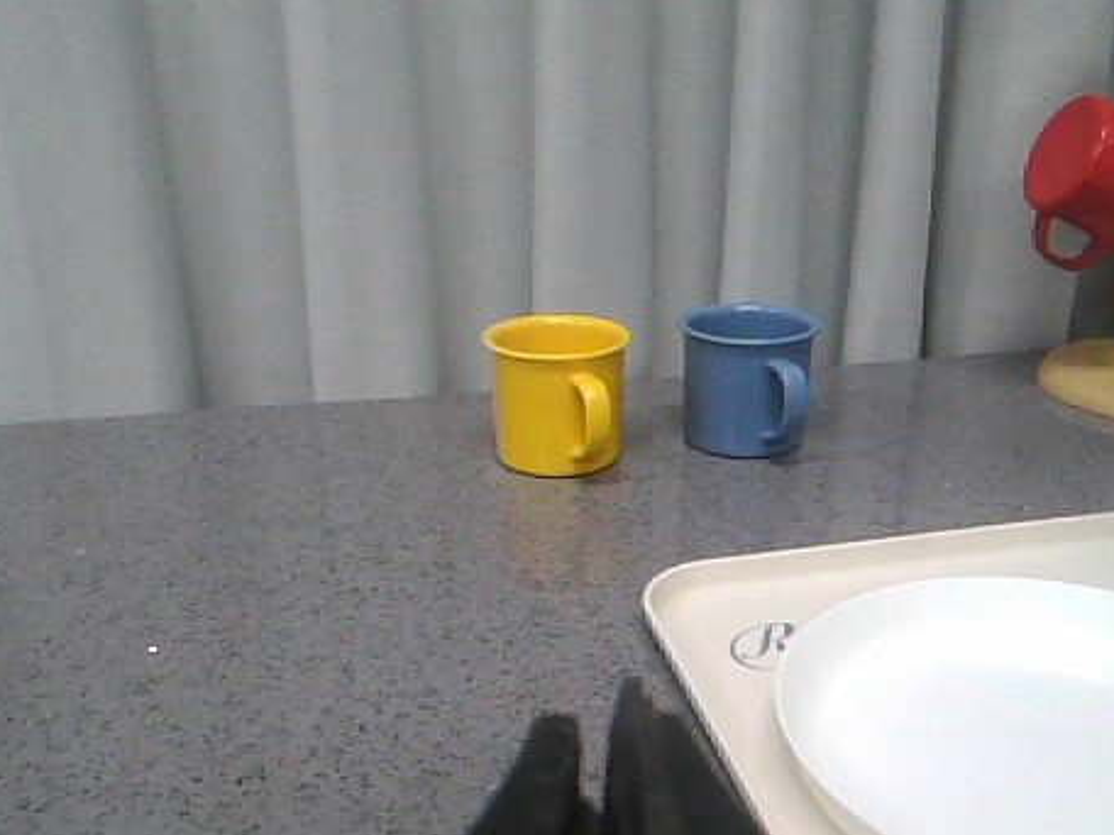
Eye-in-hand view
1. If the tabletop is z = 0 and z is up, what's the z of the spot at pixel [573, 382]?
5.3 cm.
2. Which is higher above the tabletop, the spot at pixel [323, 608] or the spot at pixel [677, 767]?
The spot at pixel [677, 767].
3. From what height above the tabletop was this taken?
23.8 cm.
